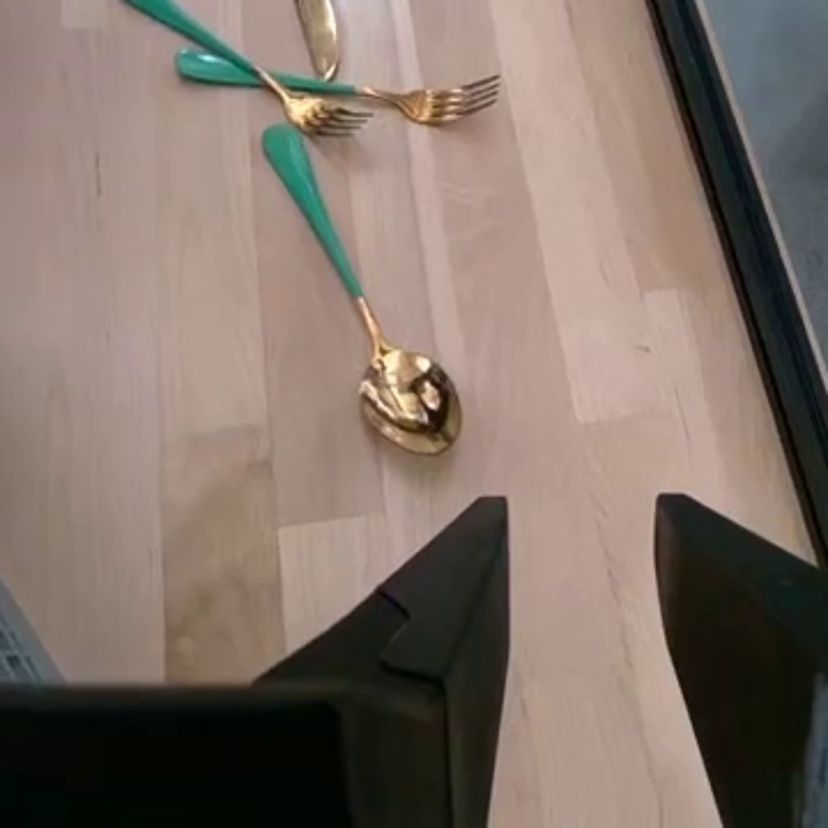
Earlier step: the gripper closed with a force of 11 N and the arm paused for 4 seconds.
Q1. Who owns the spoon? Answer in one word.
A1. Unknown

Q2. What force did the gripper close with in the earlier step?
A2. The gripper closed with a force of 11 N.

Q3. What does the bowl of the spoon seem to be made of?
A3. It seems to be made of shiny, gold-coloured metal.

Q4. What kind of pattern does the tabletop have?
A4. The tabletop has light wood grain in long plank-like strips.

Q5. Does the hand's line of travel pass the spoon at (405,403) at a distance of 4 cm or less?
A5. no

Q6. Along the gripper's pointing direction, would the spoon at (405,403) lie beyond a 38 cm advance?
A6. no

